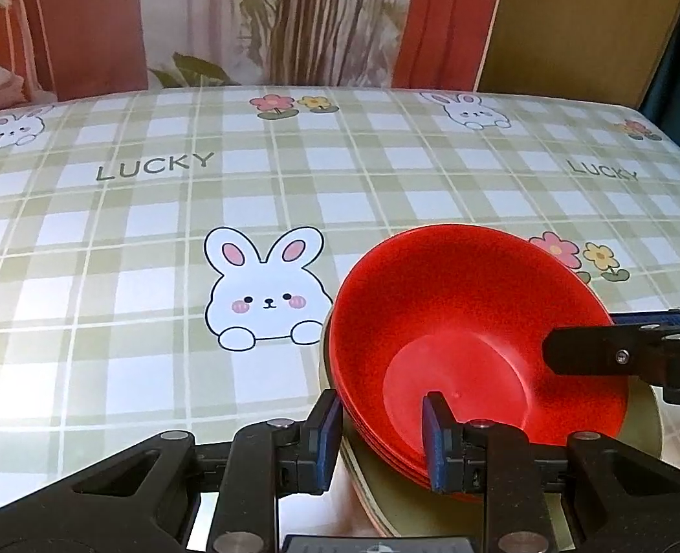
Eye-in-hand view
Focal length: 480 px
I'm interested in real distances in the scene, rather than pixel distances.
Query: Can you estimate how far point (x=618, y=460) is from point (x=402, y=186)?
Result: 0.272 meters.
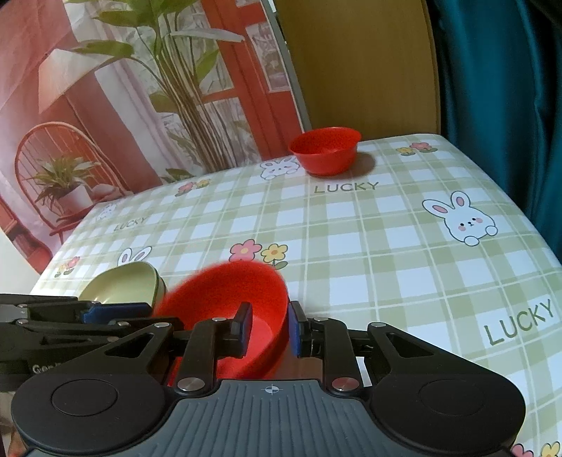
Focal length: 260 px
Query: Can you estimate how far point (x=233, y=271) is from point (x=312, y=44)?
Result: 0.504 meters.
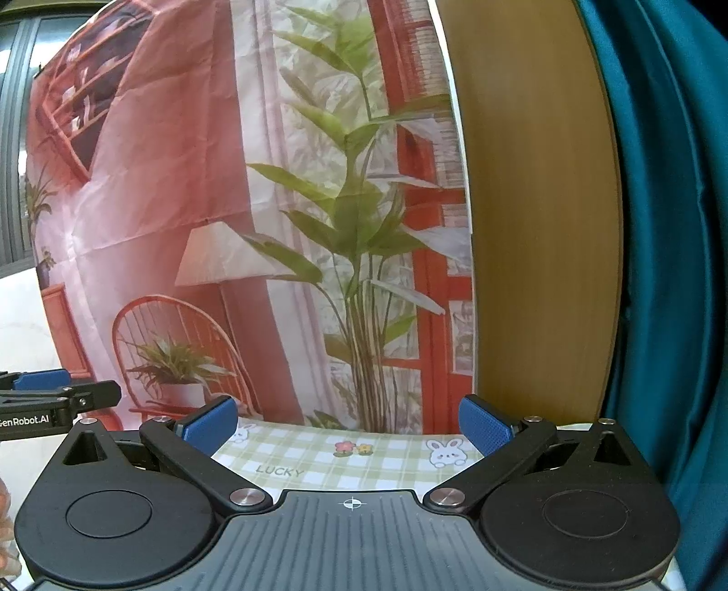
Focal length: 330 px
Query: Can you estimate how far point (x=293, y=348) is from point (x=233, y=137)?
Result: 0.451 meters.
